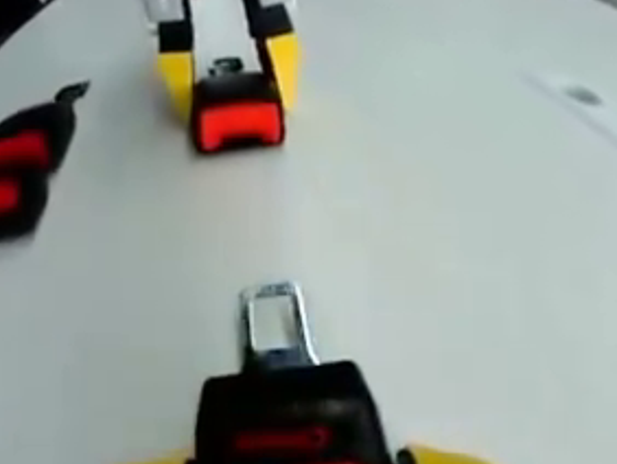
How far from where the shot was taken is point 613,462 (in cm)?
11.4

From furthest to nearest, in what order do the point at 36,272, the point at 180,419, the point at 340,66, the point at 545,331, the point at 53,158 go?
the point at 340,66, the point at 53,158, the point at 36,272, the point at 545,331, the point at 180,419

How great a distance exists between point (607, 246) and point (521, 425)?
11.6 centimetres

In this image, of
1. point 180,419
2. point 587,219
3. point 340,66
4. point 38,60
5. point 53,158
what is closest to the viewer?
point 180,419

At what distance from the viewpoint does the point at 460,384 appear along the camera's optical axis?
143 millimetres

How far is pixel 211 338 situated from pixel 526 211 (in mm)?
161

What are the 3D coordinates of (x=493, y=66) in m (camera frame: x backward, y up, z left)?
(-0.370, 0.147, -0.165)

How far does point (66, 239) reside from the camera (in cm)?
20.1

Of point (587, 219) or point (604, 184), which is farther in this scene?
point (604, 184)

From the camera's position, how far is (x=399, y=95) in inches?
12.30

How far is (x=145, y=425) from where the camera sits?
13.1 centimetres

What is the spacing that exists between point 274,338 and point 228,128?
125 millimetres

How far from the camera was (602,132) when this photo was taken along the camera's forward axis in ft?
0.94

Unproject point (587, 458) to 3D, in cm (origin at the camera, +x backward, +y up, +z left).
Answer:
(-11.7, -7.2, -9.3)

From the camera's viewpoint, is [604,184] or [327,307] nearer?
[327,307]

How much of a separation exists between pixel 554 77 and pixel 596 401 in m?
0.33

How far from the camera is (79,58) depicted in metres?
0.42

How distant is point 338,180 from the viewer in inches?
9.13

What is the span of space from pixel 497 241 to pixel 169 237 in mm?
147

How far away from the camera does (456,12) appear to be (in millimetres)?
521

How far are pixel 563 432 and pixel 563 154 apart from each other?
0.621 feet

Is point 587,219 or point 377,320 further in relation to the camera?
point 587,219

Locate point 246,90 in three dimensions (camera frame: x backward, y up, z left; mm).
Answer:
(-248, 79, 34)
